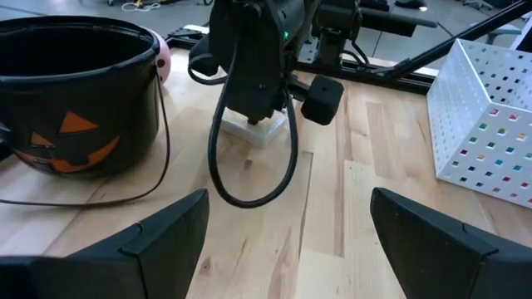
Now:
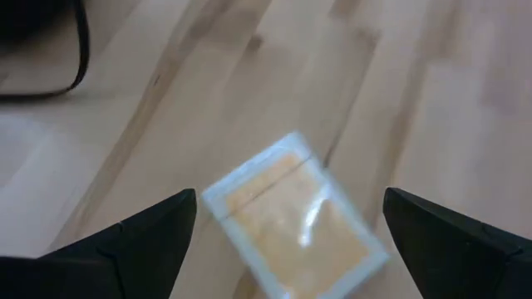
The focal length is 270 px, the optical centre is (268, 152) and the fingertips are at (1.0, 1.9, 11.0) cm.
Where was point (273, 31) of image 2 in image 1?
[257, 156]
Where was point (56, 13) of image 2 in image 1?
[139, 159]
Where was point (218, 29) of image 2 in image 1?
[226, 159]
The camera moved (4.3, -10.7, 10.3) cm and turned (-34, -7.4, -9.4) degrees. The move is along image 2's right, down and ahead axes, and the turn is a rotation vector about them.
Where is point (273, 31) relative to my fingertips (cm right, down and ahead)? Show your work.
Match in image 1: (257, 156)
Lens distortion: small
With the camera's turn undone = (257, 156) rotated by (34, 7.4, 9.4) degrees = (309, -23)
Shift in y = -23 - 31 = -54 px
Pixels from centre = -23 - 152 = -175 px
Depth = (focal length * move down - pixels from centre * move ahead) / shift = (270 * (-10.7) - (-175) * 10.3) / (-54) = (-2889 - (-1802.5)) / (-54) = -1086.5 / (-54) = 20.1 cm
Right of the camera = (x - centre x) * depth / focal length = (273 - 268) * 20.1 / 270 = 0.4 cm
Down from the camera = (y - centre y) * depth / focal length = (31 - 152) * 20.1 / 270 = -9.0 cm
Offset = (right, down, depth) - fingertips = (0.4, -9.0, 20.1) - (1.0, 1.9, 11.0) = (-0.6, -10.9, 9.1) cm
Between the fingers? no
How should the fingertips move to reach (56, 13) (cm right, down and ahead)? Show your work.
Match in image 1: (139, 159)
Lens distortion: small
With the camera's turn undone = (139, 159) rotated by (34, 7.4, 9.4) degrees = (174, -38)
Shift in x = 174 - 56 = 118 px
Pixels from centre = 174 - 268 = -94 px
Depth = (focal length * move right - pixels from centre * move ahead) / shift = (270 * 4.3 - (-94) * 10.3) / 118 = (1161 - (-968.2)) / 118 = 2129.2 / 118 = 18.0 cm
Right of the camera: about -14.3 cm
Down from the camera: about -9.3 cm
Offset = (right, down, depth) - fingertips = (-14.3, -9.3, 18.0) - (1.0, 1.9, 11.0) = (-15.3, -11.2, 7.0) cm
Between the fingers? no
